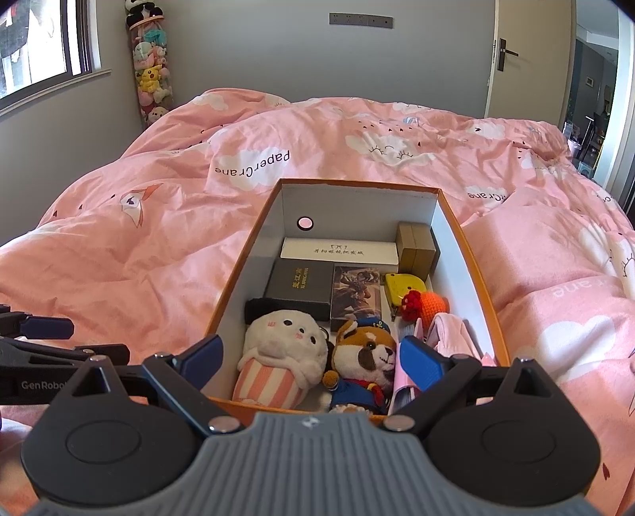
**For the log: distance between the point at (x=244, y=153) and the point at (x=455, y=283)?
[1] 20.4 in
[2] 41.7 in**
[1] 20.4 in

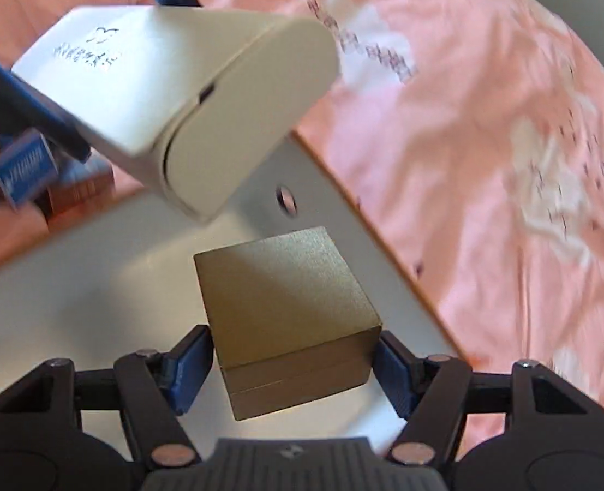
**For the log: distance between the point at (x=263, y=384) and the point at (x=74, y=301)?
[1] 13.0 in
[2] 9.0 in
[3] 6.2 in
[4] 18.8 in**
[2] 9.0 in

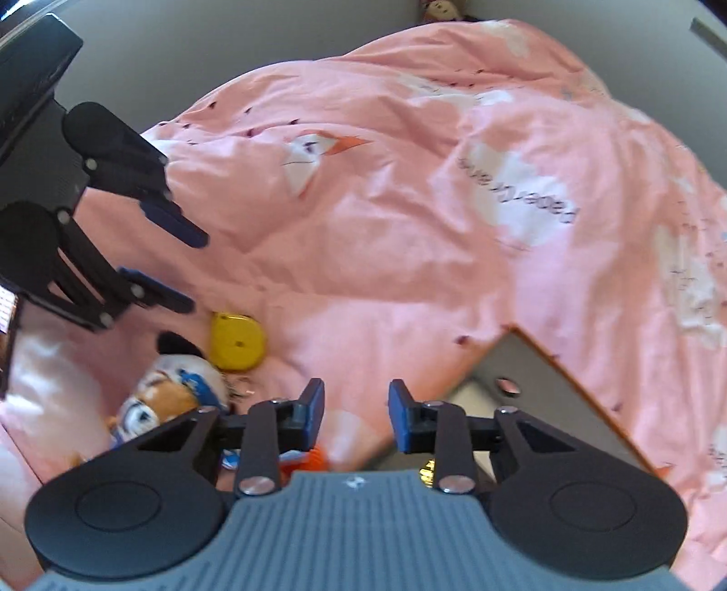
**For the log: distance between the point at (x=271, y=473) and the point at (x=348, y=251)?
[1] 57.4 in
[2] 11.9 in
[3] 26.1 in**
[2] 11.9 in

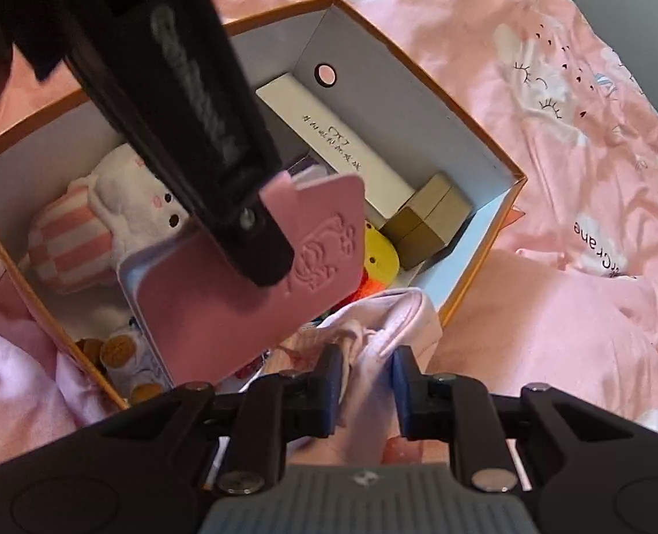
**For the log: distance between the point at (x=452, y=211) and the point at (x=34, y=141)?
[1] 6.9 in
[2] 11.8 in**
[2] 11.8 in

